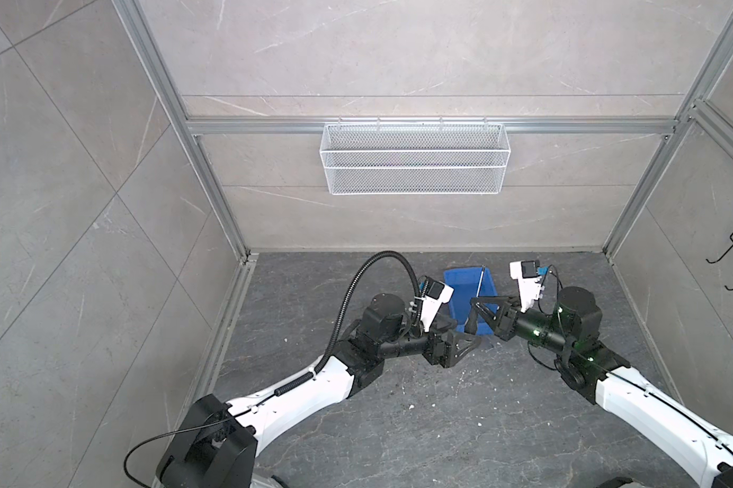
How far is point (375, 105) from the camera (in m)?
0.914
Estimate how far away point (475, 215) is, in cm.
117.5
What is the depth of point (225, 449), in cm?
42.0
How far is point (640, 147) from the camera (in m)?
1.007
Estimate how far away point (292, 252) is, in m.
1.232
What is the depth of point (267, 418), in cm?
46.6
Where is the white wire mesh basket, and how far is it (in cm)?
(471, 161), 90.5 cm
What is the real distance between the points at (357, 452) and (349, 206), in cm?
67.2
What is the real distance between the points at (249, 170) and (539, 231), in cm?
87.3
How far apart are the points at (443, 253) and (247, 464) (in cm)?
90.4
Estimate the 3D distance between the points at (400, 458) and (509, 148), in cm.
72.6
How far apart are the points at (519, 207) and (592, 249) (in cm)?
32.3
